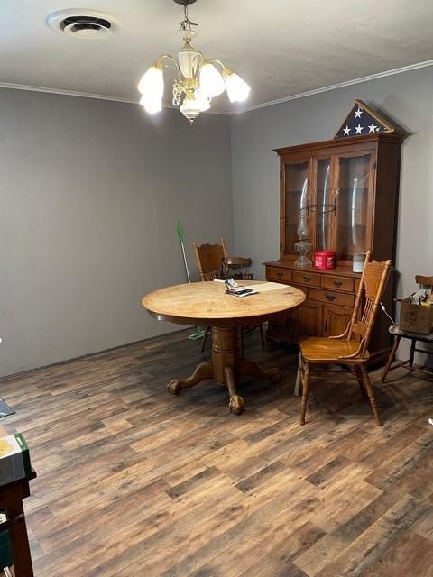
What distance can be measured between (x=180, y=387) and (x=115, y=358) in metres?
1.08

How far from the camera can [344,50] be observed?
2840 millimetres

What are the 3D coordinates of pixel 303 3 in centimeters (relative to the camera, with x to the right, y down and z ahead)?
(42, -139, 213)

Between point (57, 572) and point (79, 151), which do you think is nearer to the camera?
point (57, 572)

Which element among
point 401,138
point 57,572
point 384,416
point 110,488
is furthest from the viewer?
point 401,138

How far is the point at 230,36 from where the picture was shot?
2.55 metres

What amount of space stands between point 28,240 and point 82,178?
2.44 ft

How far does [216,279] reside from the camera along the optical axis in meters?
3.92

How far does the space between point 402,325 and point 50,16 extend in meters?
2.88

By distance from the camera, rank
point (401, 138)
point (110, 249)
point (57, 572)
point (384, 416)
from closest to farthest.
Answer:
point (57, 572) < point (384, 416) < point (401, 138) < point (110, 249)

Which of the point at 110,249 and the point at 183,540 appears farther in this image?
the point at 110,249

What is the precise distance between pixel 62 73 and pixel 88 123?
2.42ft

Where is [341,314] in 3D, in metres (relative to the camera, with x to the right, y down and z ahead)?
(1.01, 0.21, 3.53)

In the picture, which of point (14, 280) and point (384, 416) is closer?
point (384, 416)

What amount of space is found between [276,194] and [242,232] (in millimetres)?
673

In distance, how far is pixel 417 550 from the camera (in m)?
1.81

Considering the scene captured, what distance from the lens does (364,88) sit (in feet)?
11.9

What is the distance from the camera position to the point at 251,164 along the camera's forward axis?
15.8ft

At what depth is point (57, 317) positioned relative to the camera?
13.0 ft

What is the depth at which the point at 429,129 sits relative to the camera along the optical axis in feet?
10.8

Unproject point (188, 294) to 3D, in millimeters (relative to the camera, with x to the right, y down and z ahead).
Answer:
(-206, 44, 3271)

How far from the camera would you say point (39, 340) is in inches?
153

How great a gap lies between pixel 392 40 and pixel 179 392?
2.74 meters
